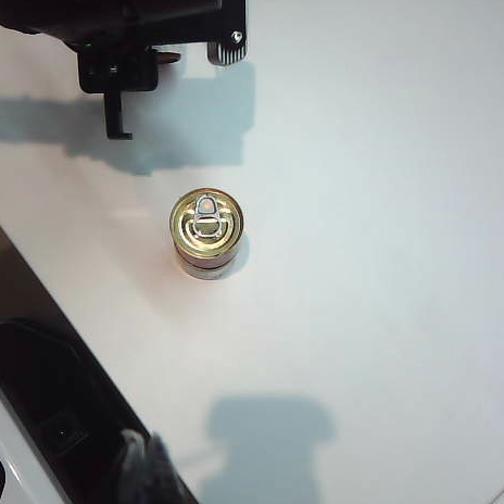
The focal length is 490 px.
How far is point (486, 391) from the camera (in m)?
0.396
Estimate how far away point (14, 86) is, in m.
0.468
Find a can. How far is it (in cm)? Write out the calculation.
Pixel: (205, 222)
Edge pixels: (171, 233), (241, 233)
Apparent size = 241 - 171 = 70 px
True size ≈ 5.1 cm
Depth = focal length × true size / apparent size = 490 × 5.1 / 70 = 35.7 cm
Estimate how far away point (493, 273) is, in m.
0.422
